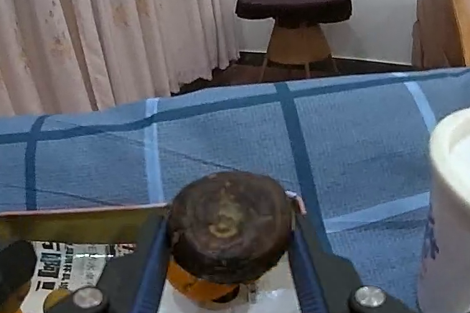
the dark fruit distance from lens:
103 mm
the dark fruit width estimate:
35 mm
